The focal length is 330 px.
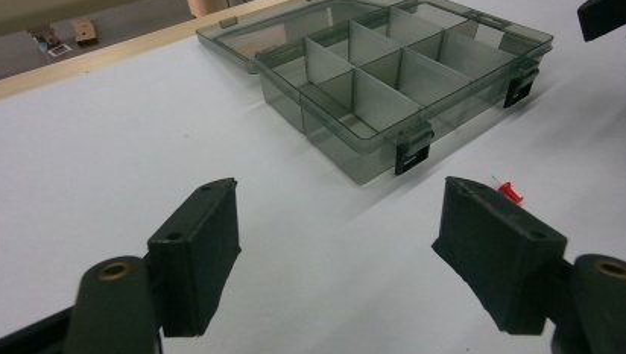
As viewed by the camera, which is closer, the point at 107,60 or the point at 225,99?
the point at 225,99

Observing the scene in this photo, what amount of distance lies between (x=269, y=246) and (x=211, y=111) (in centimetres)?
14.4

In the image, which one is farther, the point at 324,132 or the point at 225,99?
the point at 225,99

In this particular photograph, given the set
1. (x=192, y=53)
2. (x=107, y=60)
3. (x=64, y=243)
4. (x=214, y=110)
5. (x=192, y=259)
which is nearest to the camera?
(x=192, y=259)

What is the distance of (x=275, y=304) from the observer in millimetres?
167

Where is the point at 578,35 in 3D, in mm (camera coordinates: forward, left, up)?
(347, -283, 151)

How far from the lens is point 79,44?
188.3cm

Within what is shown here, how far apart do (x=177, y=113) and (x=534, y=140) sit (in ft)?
0.927

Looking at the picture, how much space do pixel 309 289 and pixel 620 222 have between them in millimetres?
188

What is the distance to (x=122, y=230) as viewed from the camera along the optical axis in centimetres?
20.1

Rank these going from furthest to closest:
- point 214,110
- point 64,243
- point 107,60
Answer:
point 107,60 > point 214,110 > point 64,243

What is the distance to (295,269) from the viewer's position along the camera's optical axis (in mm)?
180

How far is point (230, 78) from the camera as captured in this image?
0.313 m

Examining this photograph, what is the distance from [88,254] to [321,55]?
209 mm

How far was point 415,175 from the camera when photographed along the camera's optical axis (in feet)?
0.730

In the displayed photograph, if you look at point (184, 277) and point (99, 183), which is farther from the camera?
point (99, 183)

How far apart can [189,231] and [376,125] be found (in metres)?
0.195

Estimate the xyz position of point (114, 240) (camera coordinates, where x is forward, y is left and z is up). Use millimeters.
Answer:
(196, 118, -38)

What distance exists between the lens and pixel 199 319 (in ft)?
0.242

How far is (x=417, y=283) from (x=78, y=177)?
23.6cm

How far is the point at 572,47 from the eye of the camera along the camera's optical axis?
1.080ft

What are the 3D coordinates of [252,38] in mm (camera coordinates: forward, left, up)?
(361, 66, 152)

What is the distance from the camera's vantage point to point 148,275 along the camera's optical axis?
0.224 ft
